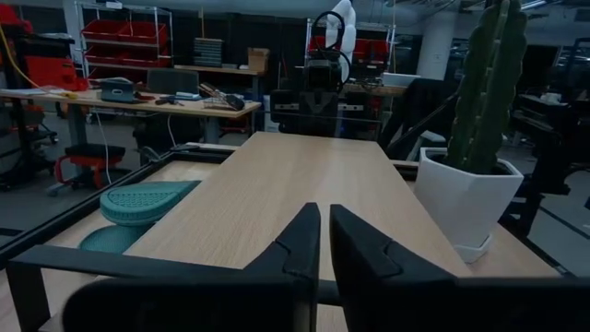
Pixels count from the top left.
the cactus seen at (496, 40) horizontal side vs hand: right
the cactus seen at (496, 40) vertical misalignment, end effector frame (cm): up: 8.1
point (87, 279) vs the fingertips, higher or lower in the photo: lower
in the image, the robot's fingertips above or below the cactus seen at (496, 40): below
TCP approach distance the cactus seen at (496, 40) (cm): 31.8
